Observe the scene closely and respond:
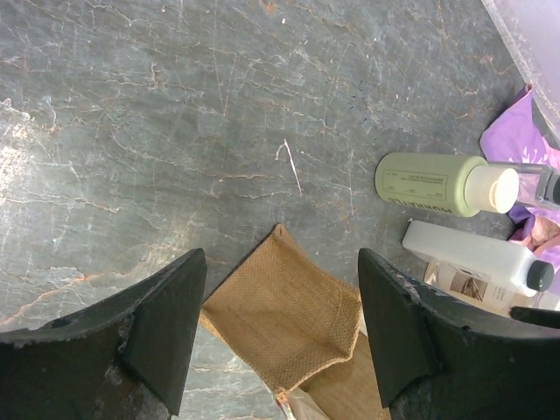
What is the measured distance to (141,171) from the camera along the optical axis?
0.31m

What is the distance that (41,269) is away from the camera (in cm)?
27.9

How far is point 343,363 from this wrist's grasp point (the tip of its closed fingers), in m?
0.18

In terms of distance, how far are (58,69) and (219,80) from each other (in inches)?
5.20

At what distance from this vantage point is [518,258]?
38.5 cm

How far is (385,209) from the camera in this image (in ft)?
1.59

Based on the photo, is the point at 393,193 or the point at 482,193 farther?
the point at 393,193

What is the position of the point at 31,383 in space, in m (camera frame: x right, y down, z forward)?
(-0.038, 0.026, 0.050)

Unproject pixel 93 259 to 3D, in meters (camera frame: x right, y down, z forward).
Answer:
(-0.169, 0.044, 0.298)

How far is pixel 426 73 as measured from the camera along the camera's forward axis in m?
0.48

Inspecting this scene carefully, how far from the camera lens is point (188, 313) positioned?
119mm

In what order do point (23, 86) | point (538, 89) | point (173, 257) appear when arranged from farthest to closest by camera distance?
point (538, 89)
point (173, 257)
point (23, 86)

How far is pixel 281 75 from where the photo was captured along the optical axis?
14.32 inches

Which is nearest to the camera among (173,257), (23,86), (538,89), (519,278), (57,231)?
(23,86)

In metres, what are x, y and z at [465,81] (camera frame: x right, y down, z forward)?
(0.283, -0.201, 0.532)

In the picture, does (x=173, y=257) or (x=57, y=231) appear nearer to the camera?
(x=57, y=231)

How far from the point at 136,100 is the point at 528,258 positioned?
0.45 metres

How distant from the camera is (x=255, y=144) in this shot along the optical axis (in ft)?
1.19

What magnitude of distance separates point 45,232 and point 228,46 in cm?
23.2

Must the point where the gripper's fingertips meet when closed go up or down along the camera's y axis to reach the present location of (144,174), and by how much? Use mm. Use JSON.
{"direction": "up", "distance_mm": 51}

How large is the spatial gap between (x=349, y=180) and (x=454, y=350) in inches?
15.17

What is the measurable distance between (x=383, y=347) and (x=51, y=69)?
0.30 m

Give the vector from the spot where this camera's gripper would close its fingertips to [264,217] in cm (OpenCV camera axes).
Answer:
(-2.1, -1.0, 23.4)

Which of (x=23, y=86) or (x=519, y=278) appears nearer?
(x=23, y=86)

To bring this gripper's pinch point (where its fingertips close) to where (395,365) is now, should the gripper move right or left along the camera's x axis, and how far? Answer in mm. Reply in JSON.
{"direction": "right", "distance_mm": 34}

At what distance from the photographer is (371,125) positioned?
0.44 m

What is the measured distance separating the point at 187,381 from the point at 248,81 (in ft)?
1.06
